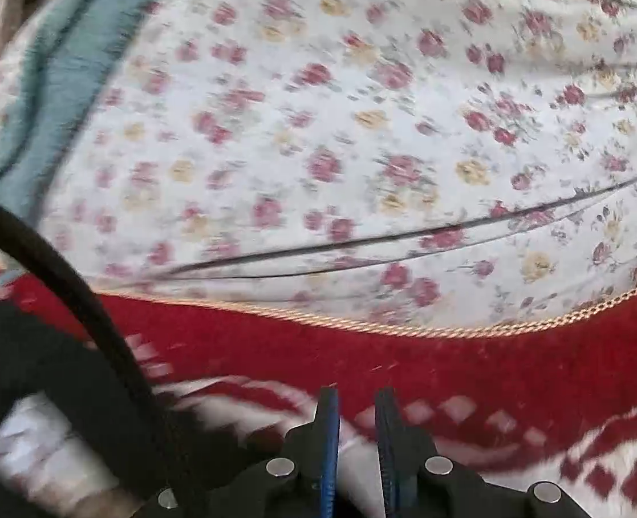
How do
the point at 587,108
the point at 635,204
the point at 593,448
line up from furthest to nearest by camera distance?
the point at 587,108 > the point at 635,204 > the point at 593,448

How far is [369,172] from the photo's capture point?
0.28m

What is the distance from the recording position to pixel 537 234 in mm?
246

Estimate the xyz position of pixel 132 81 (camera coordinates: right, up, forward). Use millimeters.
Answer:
(-231, 224, 350)

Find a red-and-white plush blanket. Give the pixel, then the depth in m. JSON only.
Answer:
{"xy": [546, 377], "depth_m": 0.217}

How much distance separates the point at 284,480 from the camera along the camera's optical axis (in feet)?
0.21

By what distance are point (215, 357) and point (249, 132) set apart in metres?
0.20

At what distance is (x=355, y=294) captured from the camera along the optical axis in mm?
291

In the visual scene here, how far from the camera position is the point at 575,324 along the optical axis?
0.759 feet

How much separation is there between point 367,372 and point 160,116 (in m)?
0.34

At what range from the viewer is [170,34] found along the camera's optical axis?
1.091 feet

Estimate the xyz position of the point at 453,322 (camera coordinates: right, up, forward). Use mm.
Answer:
(112, -52, 275)

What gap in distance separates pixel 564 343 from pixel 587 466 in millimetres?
106

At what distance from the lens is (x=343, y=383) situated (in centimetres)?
23.3

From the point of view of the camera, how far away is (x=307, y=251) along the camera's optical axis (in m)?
0.29

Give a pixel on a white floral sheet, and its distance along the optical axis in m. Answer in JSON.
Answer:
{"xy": [376, 93], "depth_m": 0.304}

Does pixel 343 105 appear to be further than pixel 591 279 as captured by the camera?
Yes

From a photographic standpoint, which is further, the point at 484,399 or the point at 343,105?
the point at 343,105

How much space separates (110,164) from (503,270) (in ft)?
1.38
